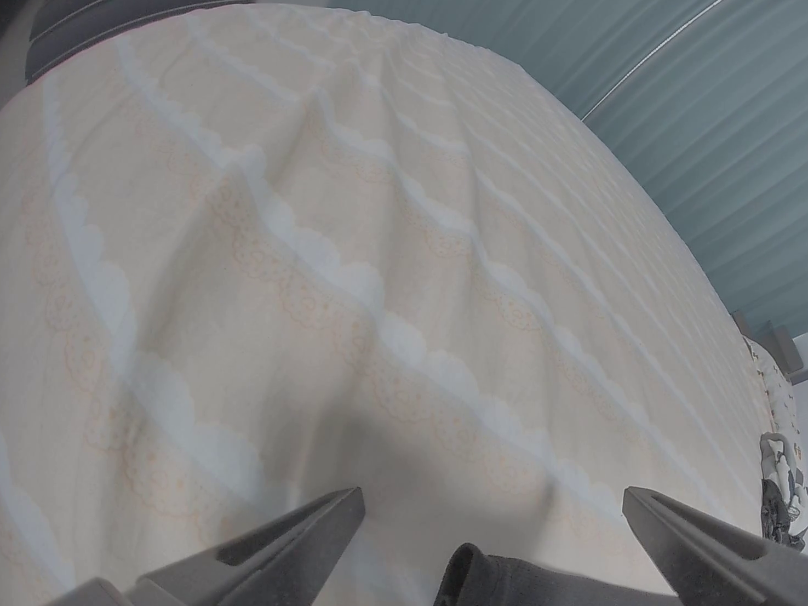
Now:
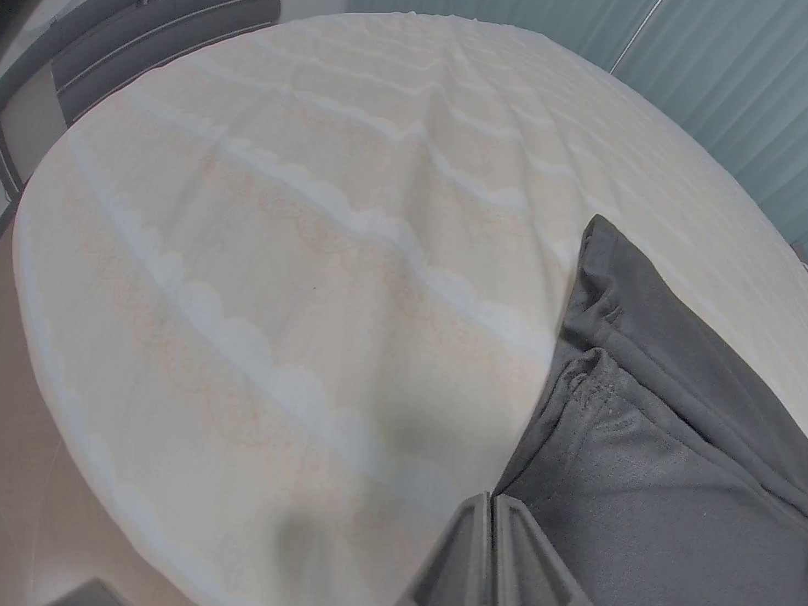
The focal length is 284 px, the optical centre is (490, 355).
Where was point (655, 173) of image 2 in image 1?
[615, 285]
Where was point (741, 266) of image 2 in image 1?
[696, 404]
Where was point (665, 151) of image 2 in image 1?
[629, 235]
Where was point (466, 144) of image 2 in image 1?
[248, 325]
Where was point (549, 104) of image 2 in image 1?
[485, 171]
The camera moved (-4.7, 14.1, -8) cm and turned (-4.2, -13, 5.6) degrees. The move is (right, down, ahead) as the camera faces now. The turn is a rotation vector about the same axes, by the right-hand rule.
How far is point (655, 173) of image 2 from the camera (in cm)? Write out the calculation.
Match in image 1: (615, 285)
Lens distortion: too large to triangulate
Depth ≈ 30.9 cm
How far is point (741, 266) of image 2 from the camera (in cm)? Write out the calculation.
Match in image 1: (696, 404)
Lens distortion: too large to triangulate
Depth ≈ 31.8 cm
